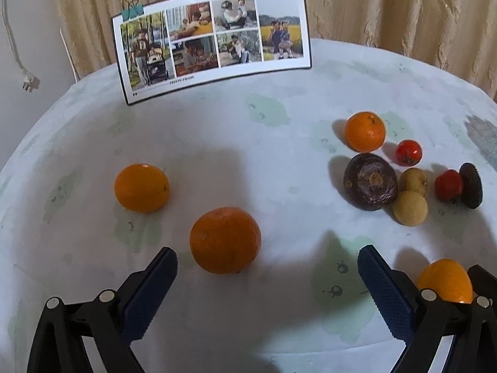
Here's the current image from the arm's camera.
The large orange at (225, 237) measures 39 millimetres across.
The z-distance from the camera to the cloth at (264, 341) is 99 millimetres.
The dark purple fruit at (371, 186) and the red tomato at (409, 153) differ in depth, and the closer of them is the dark purple fruit.
